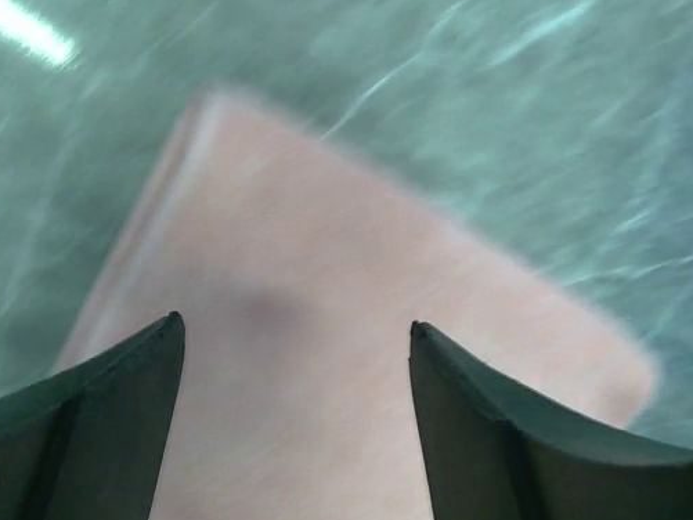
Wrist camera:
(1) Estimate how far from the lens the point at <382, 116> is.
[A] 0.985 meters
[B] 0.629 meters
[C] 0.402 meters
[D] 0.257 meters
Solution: D
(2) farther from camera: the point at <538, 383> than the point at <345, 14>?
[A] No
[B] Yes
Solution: B
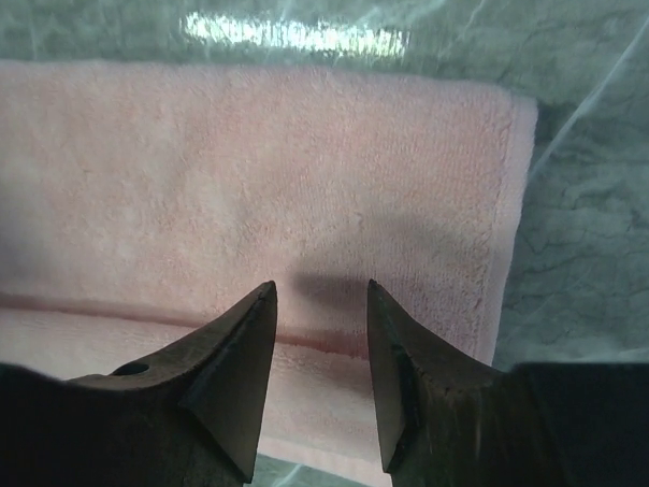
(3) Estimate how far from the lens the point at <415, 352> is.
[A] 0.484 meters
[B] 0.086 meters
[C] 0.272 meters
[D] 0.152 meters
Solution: B
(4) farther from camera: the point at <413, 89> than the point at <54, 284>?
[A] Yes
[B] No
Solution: B
